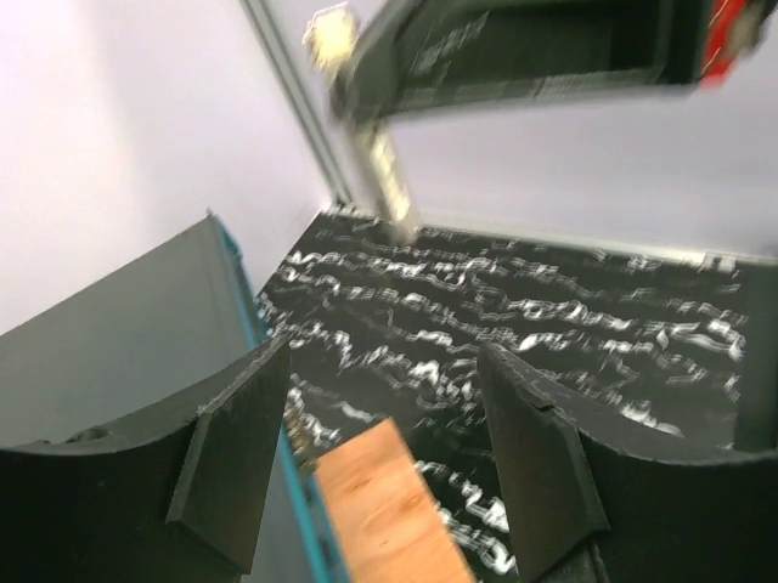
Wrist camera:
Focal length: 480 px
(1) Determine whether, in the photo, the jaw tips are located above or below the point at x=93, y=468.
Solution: above
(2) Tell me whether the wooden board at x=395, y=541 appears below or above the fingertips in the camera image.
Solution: below
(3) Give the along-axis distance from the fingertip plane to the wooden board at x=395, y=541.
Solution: 4.6 centimetres
